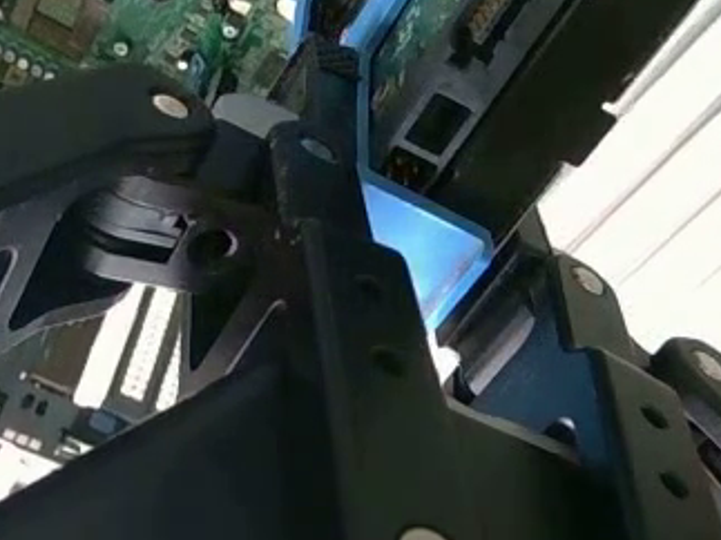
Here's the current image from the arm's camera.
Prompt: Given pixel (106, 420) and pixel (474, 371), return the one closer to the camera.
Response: pixel (474, 371)

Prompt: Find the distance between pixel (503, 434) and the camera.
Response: ~92 mm

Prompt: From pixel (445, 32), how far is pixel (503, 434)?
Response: ~59 mm

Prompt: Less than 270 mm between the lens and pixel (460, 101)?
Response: yes

